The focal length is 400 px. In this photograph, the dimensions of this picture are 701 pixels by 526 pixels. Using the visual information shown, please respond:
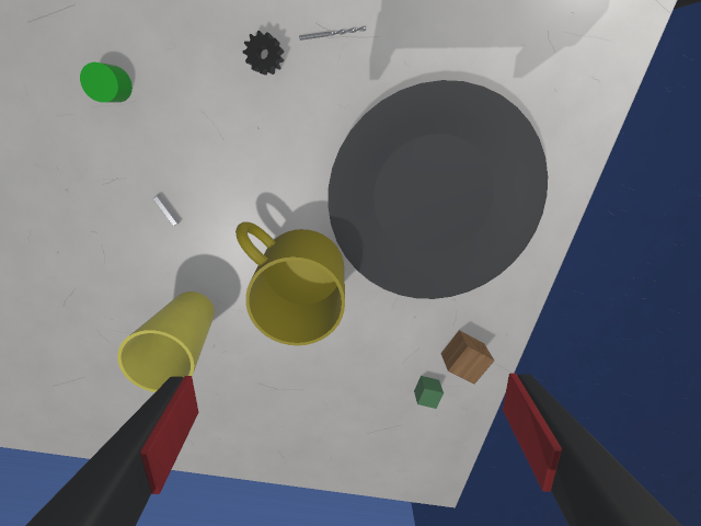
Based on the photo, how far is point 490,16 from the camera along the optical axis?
0.342 meters

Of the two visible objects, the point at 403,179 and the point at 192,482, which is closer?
the point at 403,179

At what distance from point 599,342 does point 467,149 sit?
120.5 cm

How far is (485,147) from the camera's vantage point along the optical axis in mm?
376

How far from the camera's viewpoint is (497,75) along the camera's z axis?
1.177 ft

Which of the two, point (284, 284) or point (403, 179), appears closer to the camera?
point (403, 179)

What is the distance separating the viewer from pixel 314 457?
0.521 meters

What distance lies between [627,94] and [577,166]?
0.235ft

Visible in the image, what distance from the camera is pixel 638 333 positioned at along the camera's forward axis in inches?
50.57

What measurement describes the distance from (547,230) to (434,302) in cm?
13.8

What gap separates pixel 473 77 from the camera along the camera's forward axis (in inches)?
14.13

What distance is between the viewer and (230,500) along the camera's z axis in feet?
2.278

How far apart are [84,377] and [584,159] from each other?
591 millimetres

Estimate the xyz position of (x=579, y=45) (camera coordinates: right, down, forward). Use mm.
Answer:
(201, -191, 351)

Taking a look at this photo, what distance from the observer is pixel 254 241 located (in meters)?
0.411

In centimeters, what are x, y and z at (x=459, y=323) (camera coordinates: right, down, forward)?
(12.3, 6.9, 45.2)

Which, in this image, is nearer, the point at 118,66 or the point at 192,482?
the point at 118,66
